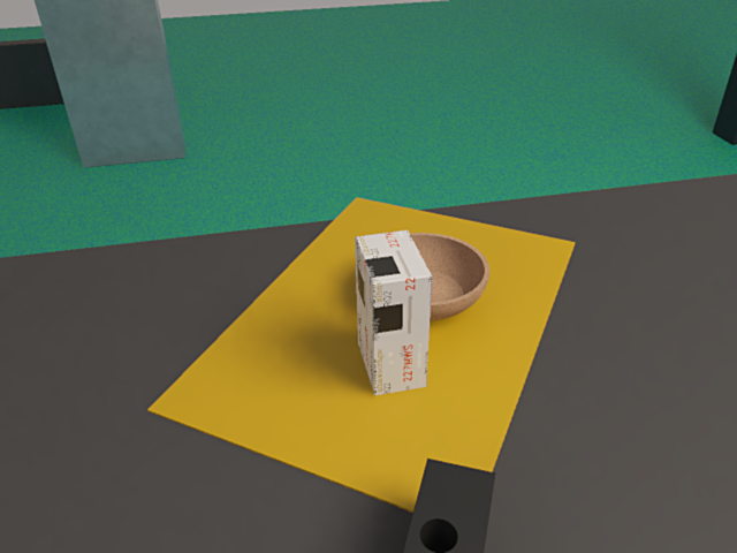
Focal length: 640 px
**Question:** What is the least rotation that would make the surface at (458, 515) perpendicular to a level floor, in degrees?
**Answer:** 90

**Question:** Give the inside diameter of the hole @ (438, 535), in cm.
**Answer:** 2.1

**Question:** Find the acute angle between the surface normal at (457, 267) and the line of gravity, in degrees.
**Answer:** 50

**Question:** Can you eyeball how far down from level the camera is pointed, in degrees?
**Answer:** 35

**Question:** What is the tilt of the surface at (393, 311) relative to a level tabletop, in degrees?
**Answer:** 90

